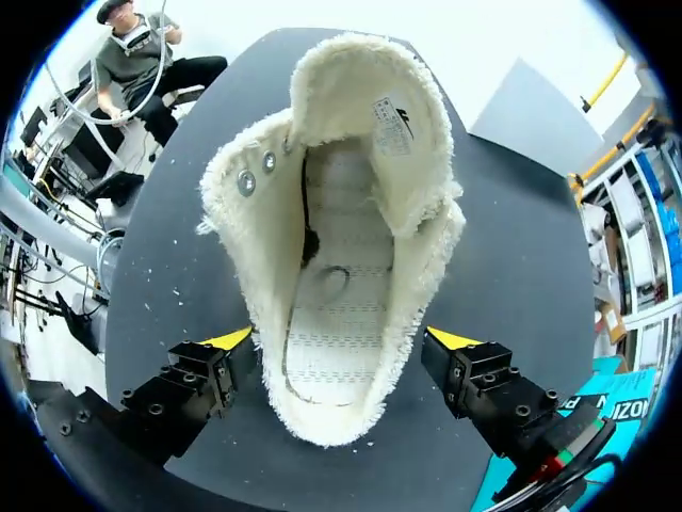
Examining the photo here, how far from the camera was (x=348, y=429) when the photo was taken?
3.71 inches

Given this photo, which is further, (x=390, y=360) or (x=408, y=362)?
(x=408, y=362)

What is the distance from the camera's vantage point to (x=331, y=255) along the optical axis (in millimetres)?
157

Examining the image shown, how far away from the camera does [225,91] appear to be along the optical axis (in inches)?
8.86

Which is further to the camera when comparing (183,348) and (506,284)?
(506,284)

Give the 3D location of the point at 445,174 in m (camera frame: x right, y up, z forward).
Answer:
(0.036, 0.028, 0.069)

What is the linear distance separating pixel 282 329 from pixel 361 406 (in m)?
0.066

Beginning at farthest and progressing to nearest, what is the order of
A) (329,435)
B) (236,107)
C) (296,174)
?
(236,107), (296,174), (329,435)

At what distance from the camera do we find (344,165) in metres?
0.187

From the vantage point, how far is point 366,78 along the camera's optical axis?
0.067 metres

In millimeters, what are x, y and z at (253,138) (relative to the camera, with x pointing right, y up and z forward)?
(-36, 46, 77)

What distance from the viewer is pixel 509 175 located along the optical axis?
23.0 centimetres

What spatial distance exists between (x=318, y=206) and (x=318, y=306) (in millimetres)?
75

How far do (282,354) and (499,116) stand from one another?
347 mm

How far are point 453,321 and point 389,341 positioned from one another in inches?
3.69

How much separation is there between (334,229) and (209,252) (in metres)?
0.101

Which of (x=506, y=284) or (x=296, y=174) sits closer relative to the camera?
(x=296, y=174)

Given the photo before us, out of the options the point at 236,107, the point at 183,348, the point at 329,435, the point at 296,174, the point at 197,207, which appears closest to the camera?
the point at 183,348

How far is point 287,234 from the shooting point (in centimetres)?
12.7

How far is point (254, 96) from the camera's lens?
22.1 centimetres

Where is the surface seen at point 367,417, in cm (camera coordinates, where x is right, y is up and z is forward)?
(1.2, -8.5, 9.5)

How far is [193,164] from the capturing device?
0.594 feet

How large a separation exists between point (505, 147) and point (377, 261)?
0.293 m
